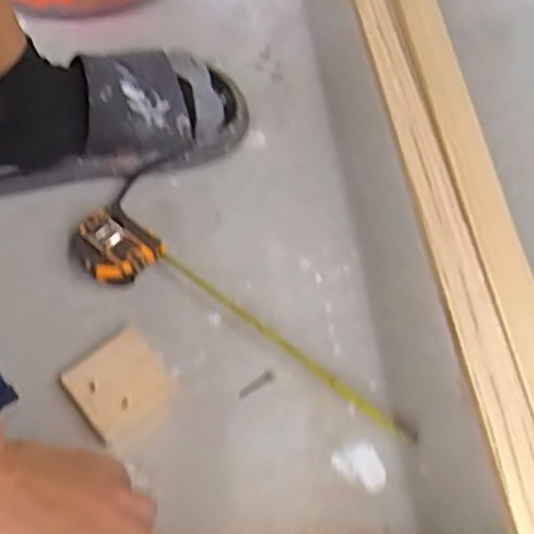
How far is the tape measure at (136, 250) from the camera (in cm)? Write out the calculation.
Opposite edges: (107, 208), (413, 441)
True span ~ 31.7 cm
Apparent span = sqrt((413 - 107)**2 + (441 - 208)**2) = 385 px
Focal length ~ 690 px
Distance = focal length * true span / apparent span = 690 * 31.7 / 385 = 56.8 cm
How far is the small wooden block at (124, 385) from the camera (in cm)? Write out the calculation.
Opposite edges: (84, 417), (163, 359)
True span ~ 7.9 cm
Apparent span = sqrt((163 - 84)**2 + (417 - 359)**2) = 98 px
Distance = focal length * true span / apparent span = 690 * 7.9 / 98 = 55.6 cm
